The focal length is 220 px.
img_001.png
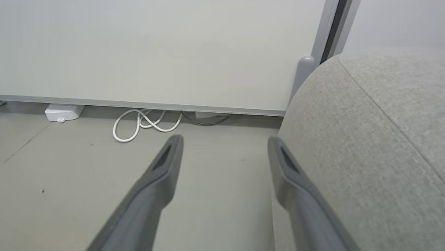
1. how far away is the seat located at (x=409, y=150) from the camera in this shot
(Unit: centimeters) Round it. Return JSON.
{"result_cm": 12}
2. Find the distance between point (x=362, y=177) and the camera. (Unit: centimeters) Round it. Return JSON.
{"result_cm": 14}
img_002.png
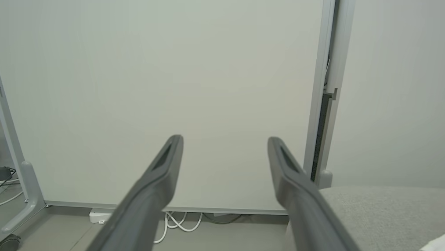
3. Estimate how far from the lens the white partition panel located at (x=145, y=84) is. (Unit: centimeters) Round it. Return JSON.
{"result_cm": 64}
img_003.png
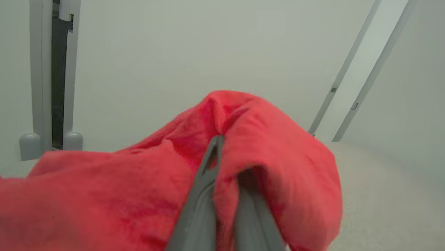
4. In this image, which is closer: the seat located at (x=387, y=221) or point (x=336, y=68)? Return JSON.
{"result": "seat located at (x=387, y=221)"}
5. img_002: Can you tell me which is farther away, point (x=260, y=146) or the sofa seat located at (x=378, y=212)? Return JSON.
{"result": "point (x=260, y=146)"}
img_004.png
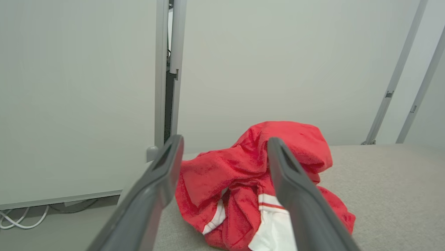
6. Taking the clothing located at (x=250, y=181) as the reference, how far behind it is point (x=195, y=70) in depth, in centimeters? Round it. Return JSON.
{"result_cm": 44}
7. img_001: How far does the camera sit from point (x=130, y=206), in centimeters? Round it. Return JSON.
{"result_cm": 7}
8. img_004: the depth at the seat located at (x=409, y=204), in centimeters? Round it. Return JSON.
{"result_cm": 38}
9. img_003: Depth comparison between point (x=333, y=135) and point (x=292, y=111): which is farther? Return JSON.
{"result": "point (x=333, y=135)"}
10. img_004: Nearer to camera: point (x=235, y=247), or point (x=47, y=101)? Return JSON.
{"result": "point (x=235, y=247)"}
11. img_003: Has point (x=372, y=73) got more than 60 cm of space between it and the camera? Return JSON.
{"result": true}
